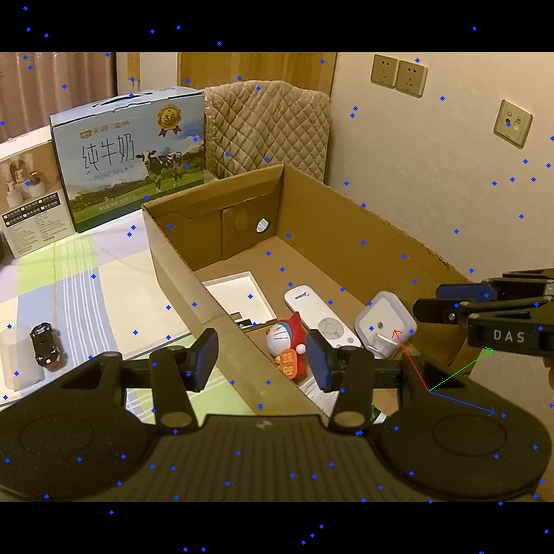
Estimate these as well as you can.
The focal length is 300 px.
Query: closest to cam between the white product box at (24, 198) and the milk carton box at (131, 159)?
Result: The white product box
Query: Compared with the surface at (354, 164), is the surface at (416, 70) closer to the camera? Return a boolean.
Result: True
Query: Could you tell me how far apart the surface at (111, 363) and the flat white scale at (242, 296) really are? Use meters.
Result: Around 0.298m
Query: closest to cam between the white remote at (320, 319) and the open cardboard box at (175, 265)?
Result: The open cardboard box
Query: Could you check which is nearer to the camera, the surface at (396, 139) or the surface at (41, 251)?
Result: The surface at (41, 251)
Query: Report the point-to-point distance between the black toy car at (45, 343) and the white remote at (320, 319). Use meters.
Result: Around 0.338m
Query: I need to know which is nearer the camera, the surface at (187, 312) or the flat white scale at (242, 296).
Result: The surface at (187, 312)
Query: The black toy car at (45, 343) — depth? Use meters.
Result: Around 0.265m
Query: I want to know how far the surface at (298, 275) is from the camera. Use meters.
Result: Around 0.427m
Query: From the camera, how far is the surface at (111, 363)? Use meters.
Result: Around 0.083m
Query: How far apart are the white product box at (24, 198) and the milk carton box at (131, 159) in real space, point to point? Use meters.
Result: Around 0.199m
